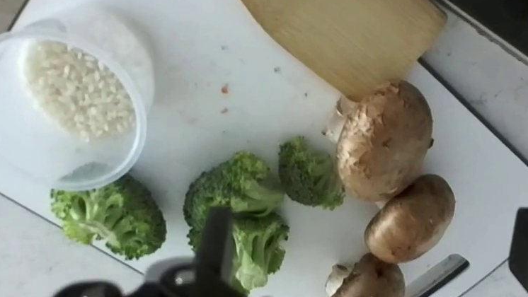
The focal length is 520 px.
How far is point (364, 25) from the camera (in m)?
0.241
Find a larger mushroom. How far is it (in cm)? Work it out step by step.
Position in the image: (383, 137)
Edges: (336, 162), (431, 123)
Size in the image = √((431 - 336)² + (162 - 123)²) = 103 px
Physical size ≈ 4.8 cm
Depth = focal length · physical size / size in the image = 520 · 4.8 / 103 = 24.2 cm
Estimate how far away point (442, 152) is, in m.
0.290
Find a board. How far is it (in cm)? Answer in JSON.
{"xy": [242, 98], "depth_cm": 26.7}
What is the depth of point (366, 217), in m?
0.307
